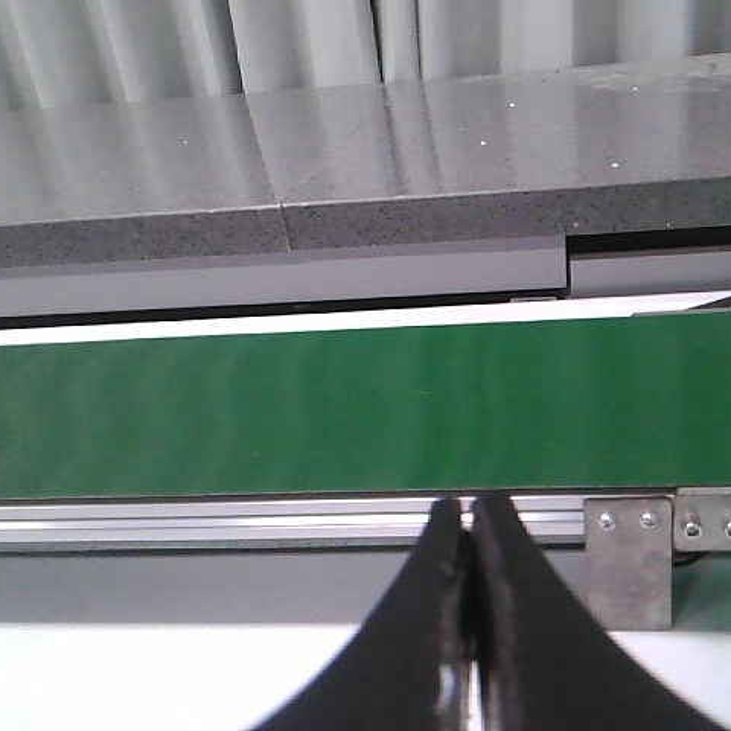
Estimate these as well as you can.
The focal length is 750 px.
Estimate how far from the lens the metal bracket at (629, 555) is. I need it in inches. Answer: Approx. 11.8 inches.
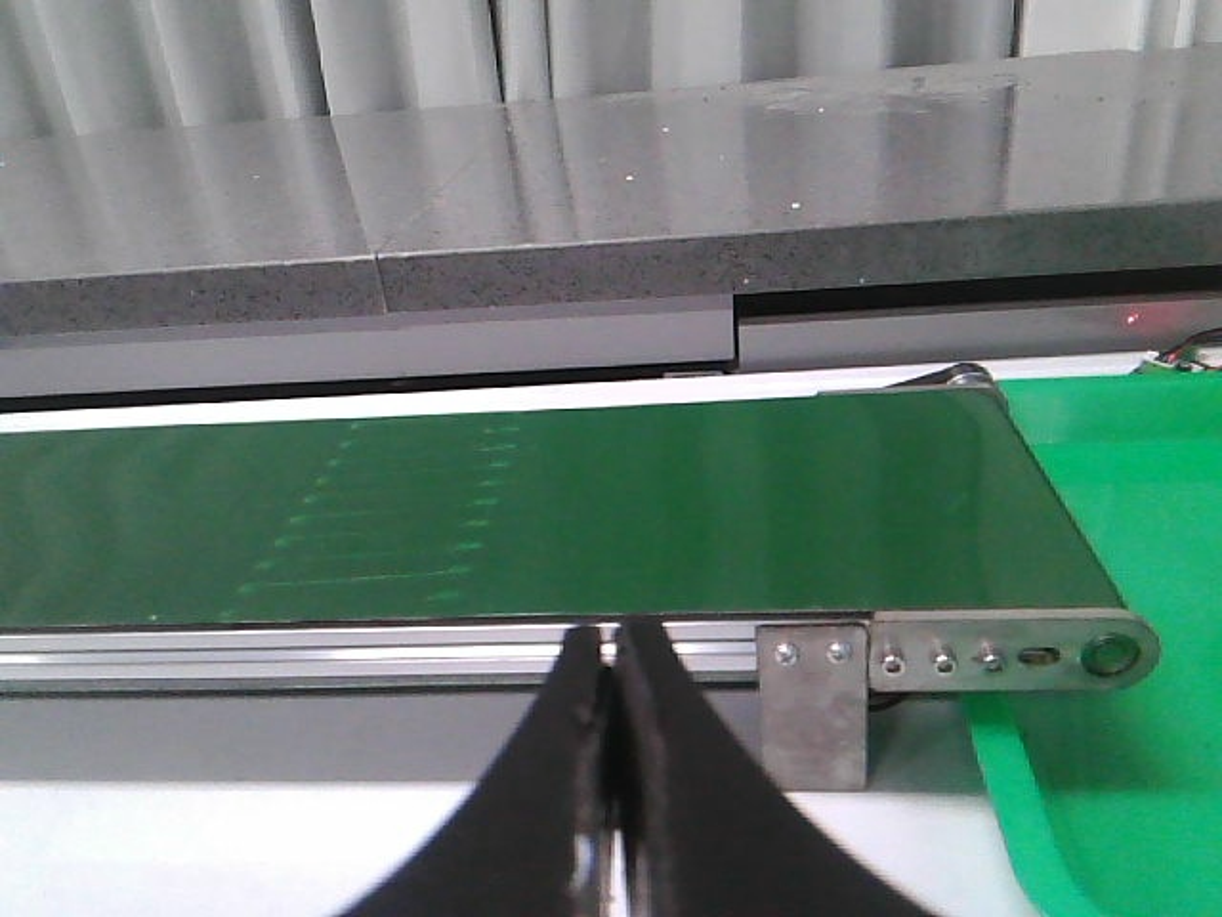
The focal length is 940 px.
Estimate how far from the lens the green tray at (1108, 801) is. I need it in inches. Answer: Approx. 11.8 inches.
